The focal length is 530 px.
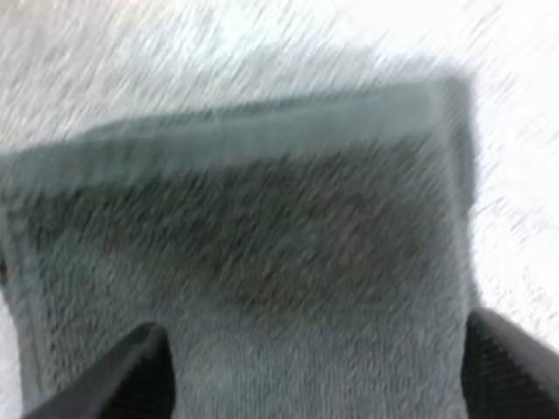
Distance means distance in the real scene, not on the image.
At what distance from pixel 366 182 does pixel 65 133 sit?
10.6 centimetres

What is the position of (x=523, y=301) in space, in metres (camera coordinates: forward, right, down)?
(0.209, 0.091, 0.032)

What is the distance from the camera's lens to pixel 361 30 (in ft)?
0.613

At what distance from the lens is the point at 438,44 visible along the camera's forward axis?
189 mm

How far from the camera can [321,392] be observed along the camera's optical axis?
0.192 metres

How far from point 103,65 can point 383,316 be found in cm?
13.1

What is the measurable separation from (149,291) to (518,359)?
0.134 metres

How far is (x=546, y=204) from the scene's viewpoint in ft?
0.663

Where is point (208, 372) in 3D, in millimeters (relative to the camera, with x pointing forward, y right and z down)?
(189, -29, 54)

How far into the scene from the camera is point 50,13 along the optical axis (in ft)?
0.599

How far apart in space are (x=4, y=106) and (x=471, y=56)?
0.165 m

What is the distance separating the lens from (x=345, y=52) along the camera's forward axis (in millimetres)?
188

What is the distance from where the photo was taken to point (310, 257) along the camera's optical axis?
18.3cm

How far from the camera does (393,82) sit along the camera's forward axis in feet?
0.618

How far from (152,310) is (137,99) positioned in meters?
0.074

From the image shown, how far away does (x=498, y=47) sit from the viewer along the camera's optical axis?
0.190 m

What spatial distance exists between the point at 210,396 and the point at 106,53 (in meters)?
0.126

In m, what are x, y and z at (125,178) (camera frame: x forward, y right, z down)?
(0.176, -0.054, -0.013)
